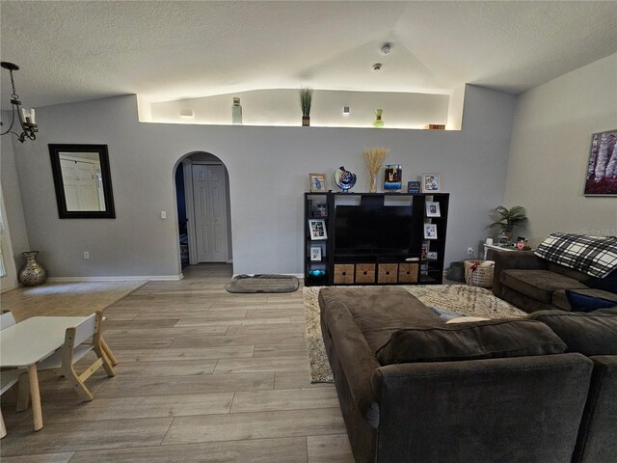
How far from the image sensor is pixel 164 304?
10.8 ft

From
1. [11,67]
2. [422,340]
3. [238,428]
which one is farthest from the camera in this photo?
[11,67]

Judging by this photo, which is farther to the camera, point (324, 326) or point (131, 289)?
point (131, 289)

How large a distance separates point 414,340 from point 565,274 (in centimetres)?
319

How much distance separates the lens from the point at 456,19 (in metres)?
2.73

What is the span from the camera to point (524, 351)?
102cm

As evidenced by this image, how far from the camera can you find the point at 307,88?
4121mm

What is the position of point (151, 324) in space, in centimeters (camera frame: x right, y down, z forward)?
(-170, 101, 279)

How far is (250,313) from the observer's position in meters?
3.04

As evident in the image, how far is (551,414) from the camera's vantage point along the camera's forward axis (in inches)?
40.7

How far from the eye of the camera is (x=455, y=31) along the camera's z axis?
2.91 metres

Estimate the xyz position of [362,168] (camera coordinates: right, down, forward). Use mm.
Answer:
(860, -1015, 4141)

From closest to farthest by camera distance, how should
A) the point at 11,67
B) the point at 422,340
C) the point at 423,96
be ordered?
the point at 422,340 < the point at 11,67 < the point at 423,96

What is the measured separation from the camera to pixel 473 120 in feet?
13.5

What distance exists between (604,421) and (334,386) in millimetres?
1388

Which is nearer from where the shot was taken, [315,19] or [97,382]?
[97,382]

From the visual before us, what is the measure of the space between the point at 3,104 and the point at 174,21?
3.05 meters

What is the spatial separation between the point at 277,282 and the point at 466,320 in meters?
2.90

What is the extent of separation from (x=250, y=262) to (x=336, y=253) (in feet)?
4.85

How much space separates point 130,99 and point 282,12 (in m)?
2.78

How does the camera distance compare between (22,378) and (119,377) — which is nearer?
(22,378)

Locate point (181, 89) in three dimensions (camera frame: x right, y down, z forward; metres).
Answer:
(-1.85, -2.08, 3.76)

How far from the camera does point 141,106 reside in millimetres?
3877
